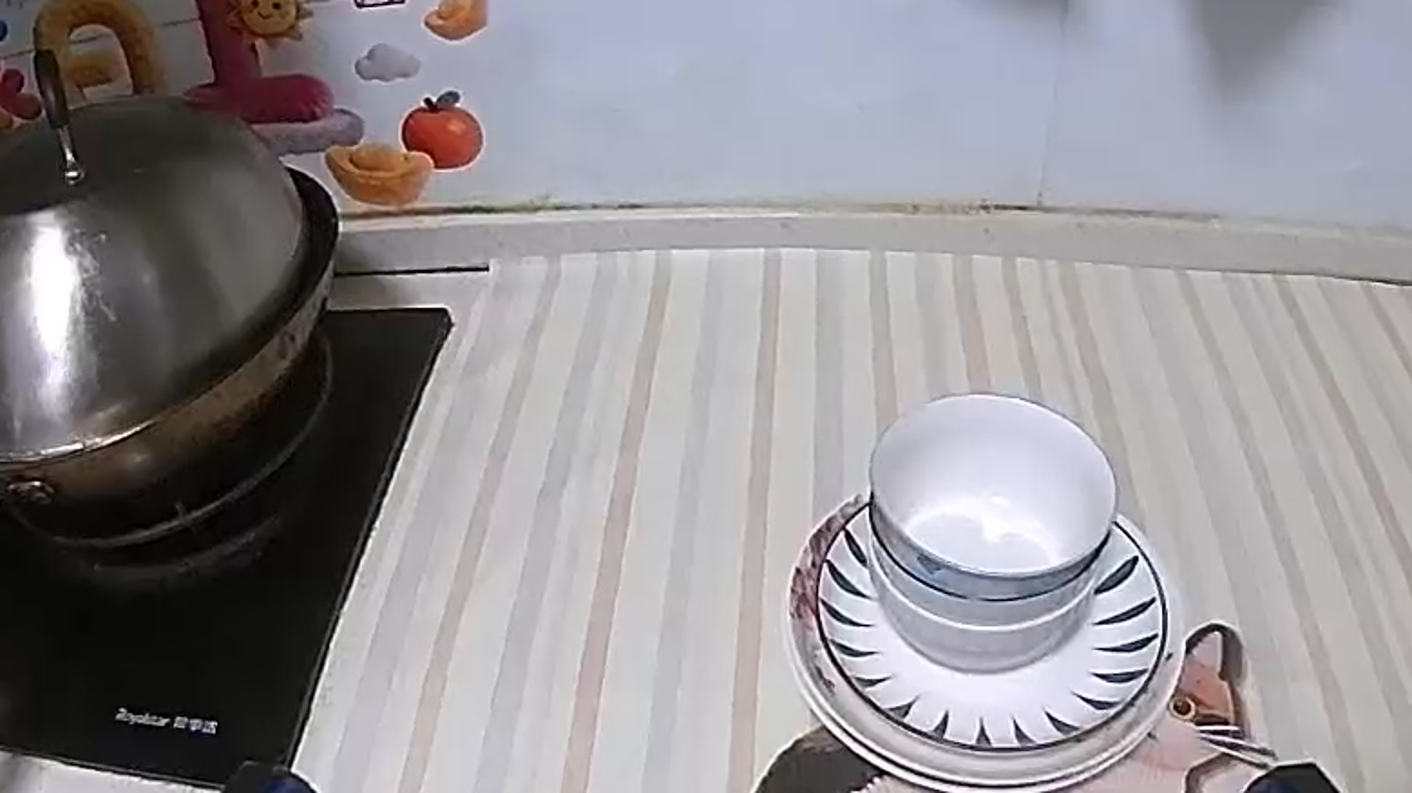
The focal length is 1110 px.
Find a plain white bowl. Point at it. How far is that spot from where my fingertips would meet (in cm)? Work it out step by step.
Where the fingertips would meet: at (766, 733), depth ≈ 13.1 cm
Plain white bowl: at (992, 496), depth ≈ 54.8 cm
Forward = object depth - fingertip depth = 54.8 - 13.1 = 41.7 cm
Right of the fingertips ≈ 11.2 cm
Down from the fingertips ≈ -0.8 cm
Distance = √(forward² + right² + down²) = √(41.7² + 11.2² + (-0.8)²) = 43.2 cm
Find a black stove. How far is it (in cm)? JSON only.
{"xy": [167, 676], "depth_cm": 56.0}
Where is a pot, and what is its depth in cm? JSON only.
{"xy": [116, 285], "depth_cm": 50.0}
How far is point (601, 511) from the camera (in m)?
0.66
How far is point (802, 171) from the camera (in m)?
0.80
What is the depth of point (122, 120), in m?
0.54
